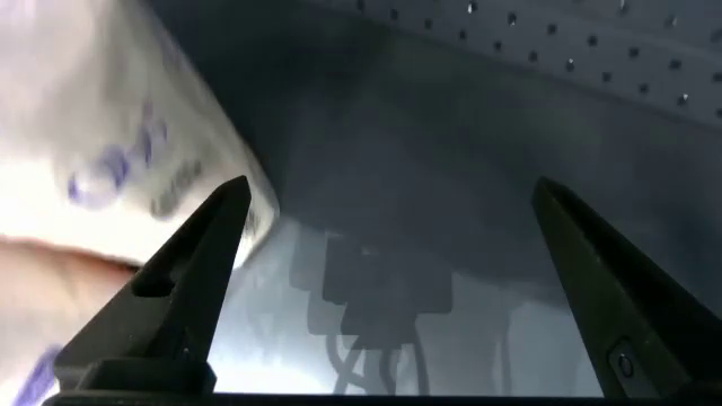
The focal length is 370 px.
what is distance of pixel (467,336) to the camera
20.2 cm

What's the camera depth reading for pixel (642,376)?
7.0 cm

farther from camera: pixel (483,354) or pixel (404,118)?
pixel (404,118)

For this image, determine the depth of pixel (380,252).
21.6 cm

